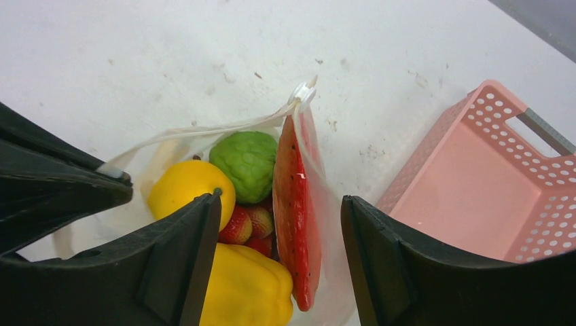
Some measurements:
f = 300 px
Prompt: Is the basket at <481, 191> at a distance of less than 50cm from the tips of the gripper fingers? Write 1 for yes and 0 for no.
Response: 1

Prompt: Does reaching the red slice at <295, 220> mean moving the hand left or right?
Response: right

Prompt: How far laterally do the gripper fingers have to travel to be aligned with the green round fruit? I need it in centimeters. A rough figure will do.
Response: 4cm to the left

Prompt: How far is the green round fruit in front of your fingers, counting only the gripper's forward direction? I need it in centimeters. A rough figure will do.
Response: around 9cm

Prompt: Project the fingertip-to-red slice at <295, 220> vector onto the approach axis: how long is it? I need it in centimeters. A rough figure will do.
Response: around 3cm

